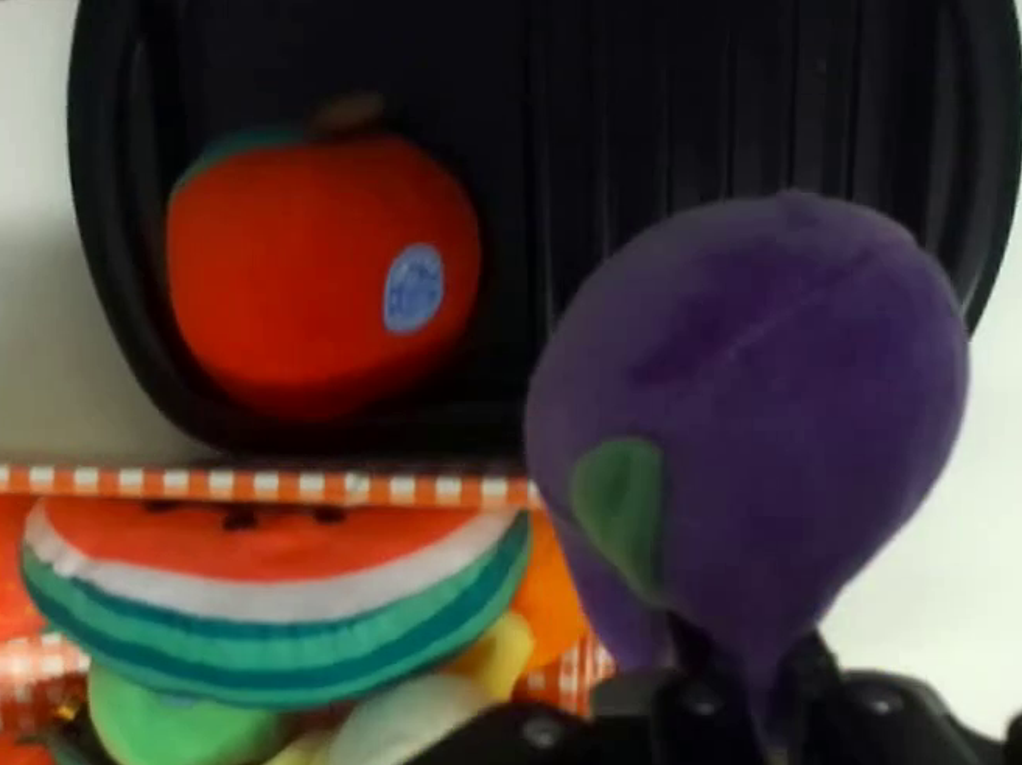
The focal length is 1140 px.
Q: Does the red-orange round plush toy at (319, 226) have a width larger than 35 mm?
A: yes
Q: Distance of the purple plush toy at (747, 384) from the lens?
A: 141 mm
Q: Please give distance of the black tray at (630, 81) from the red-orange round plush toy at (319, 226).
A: 109 mm
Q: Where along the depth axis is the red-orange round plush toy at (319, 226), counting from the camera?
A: 279 mm
